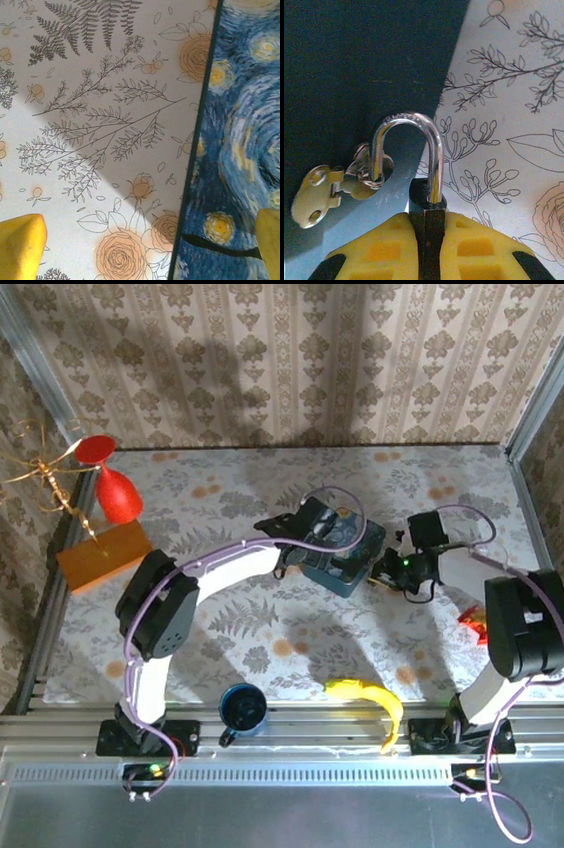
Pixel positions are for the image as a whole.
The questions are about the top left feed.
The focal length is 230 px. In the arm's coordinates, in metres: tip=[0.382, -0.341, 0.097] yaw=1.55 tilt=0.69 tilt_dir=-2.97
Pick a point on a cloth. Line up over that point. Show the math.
Cloth: at (73, 117)
Going straight down, the gripper lands at: (165, 208)
Offset right in the image ≈ -0.078 m
Offset up in the image ≈ 0.077 m
Image right, in the arm's axes = (cos(yaw), sin(yaw)) = (cos(1.55), sin(1.55)) = (0.021, 1.000)
Image up, in the arm's axes = (-sin(yaw), cos(yaw)) = (-1.000, 0.021)
Move = offset right * image right + offset up * image up = -0.078 * (0.021, 1.000) + 0.077 * (-1.000, 0.021) = (-0.079, -0.076) m
Goal = tip + move = (0.382, -0.341) + (-0.079, -0.076) = (0.303, -0.417) m
Distance to move = sqrt((-0.079)^2 + (-0.076)^2) = 0.110 m
Already lined up (within 0.02 m)? 0.110 >= 0.02, so no
